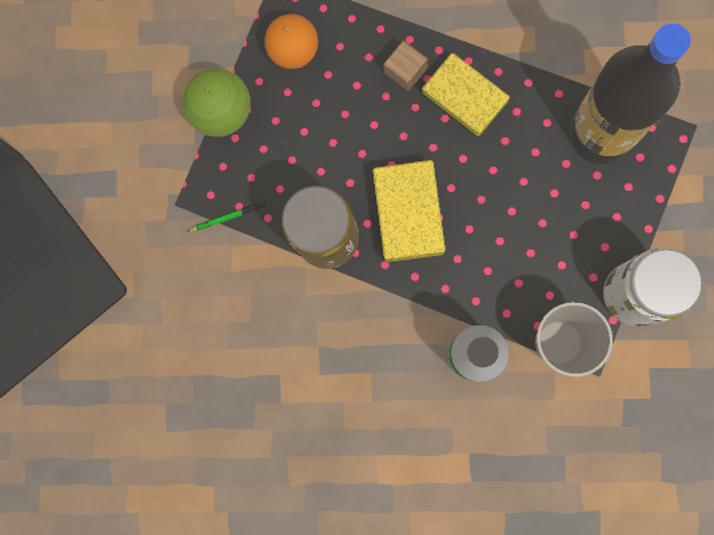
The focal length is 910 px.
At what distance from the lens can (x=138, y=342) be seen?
1092 mm

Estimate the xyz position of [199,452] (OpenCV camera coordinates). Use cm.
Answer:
(-18.5, 21.8, 107.2)

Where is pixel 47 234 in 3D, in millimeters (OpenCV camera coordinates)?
(-376, -41, 1101)

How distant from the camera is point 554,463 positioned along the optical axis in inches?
41.10

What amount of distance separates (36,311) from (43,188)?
0.494 ft

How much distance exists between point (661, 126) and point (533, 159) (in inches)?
6.02

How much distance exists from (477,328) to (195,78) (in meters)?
0.436

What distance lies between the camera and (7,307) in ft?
3.593

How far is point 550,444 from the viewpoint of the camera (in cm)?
104.7

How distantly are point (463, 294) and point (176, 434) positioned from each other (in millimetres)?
376

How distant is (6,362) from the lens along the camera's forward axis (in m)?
1.087

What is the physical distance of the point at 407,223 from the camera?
1.048 m

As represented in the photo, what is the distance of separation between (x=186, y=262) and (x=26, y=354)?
8.69 inches

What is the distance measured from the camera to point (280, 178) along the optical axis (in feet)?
3.618

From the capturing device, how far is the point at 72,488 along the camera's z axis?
107.7 cm

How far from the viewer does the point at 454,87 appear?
1.076m

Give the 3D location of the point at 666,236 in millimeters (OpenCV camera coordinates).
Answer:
(357, -35, 1065)
